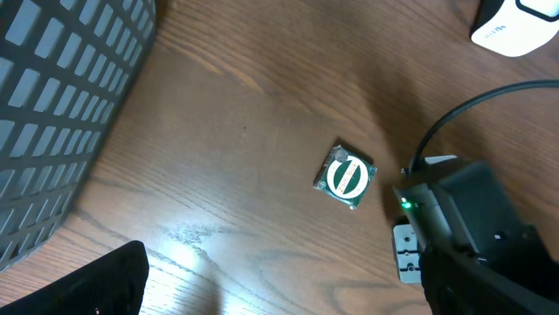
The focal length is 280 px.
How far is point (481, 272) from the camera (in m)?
0.073
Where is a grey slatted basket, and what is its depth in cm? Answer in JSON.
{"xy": [76, 43], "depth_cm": 21.0}
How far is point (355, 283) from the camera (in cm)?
40.2
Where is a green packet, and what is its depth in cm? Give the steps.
Pixel: (346, 174)
Edge pixels: (323, 164), (366, 188)
Size in pixels = sqrt((366 - 323)**2 + (188 - 164)**2) = 49 px
Real size ~ 6.6 cm
Depth = focal length * real size / size in pixels = 280 * 6.6 / 49 = 37.7 cm
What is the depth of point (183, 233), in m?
0.376
